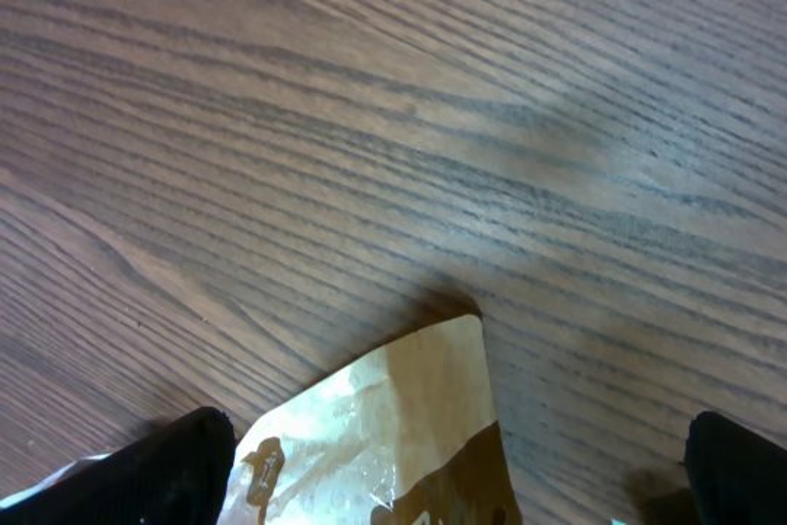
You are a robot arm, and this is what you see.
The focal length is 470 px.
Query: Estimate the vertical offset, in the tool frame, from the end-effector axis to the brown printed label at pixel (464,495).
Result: It's 6.4 centimetres down in the gripper's frame.
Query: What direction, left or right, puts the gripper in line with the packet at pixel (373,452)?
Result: My answer: left.
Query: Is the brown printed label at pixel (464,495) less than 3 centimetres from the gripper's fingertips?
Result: no
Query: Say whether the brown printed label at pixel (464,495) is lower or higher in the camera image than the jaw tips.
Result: In the camera image, the brown printed label at pixel (464,495) appears lower than the jaw tips.
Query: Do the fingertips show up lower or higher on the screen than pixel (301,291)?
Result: In the photo, the fingertips appear lower than pixel (301,291).
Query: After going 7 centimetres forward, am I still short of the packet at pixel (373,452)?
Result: no
